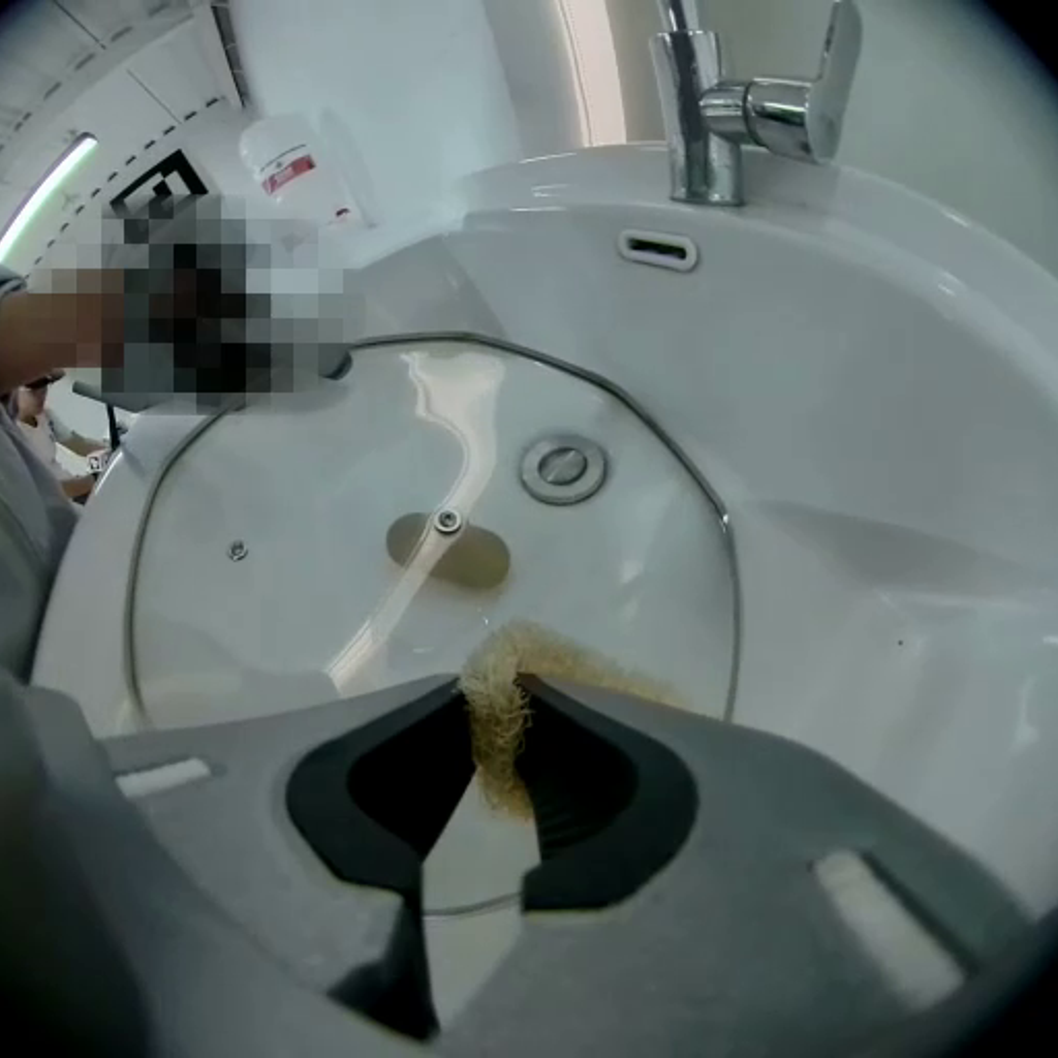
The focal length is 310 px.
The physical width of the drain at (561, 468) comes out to 0.061 meters.
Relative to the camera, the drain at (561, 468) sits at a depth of 0.220 meters.
